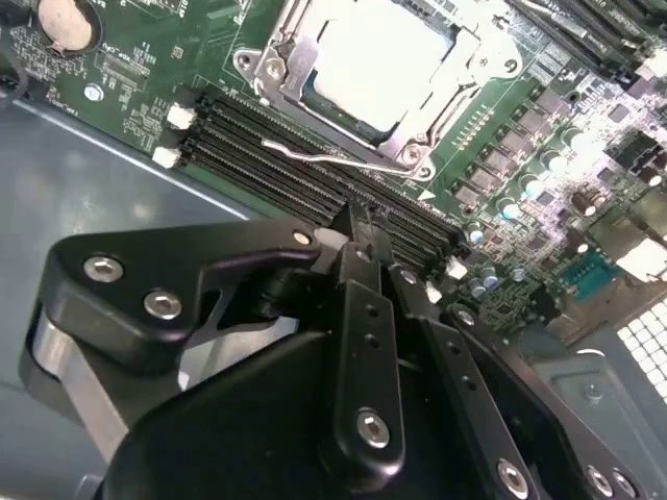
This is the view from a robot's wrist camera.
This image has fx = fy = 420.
<question>Please give distance of the cpu @ x=379, y=64 from the spot at pixel x=450, y=136. Give it in centimeters.</question>
<answer>4.7cm</answer>
<question>Straight-line distance, the spot at pixel x=189, y=22 to the spot at pixel x=388, y=86, in centimeters?</question>
<answer>8.3cm</answer>
<question>Give me the depth of the spot at pixel x=450, y=136. Give it in centimeters.</question>
<answer>18.5cm</answer>
<question>How far is the cpu @ x=379, y=64 from where the picture was taken, in centimeters?</question>
<answer>16.2cm</answer>
<question>From the viewpoint of this shot, is the spot at pixel x=561, y=56 under 30cm away?</question>
<answer>Yes</answer>
<question>Judging from the image, how far is the spot at pixel x=493, y=181 from the spot at pixel x=220, y=405, in centimeters?</question>
<answer>17.1cm</answer>
